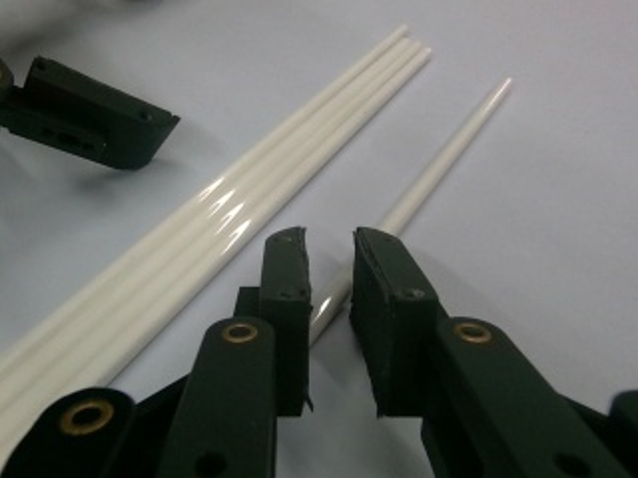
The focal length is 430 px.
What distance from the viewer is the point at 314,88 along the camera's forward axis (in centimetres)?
15.0

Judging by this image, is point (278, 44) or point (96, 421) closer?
point (96, 421)

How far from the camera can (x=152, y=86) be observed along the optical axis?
0.15m

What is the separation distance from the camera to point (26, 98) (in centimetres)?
10.4

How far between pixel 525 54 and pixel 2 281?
0.18 meters

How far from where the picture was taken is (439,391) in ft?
0.23

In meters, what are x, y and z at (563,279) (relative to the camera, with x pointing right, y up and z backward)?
(0.061, -0.010, -0.112)

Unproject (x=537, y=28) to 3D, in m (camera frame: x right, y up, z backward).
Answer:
(0.078, 0.075, -0.159)

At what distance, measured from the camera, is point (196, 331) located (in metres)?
0.11

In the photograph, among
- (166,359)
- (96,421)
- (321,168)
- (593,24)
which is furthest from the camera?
(593,24)

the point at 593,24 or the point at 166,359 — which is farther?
the point at 593,24

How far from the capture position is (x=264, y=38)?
164 mm

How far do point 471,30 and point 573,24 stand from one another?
35 mm

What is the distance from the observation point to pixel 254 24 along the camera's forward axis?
0.17 m

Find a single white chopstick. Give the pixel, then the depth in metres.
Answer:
[429,180], 0.129 metres

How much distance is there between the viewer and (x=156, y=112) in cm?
12.1

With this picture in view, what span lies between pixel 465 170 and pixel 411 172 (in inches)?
0.62
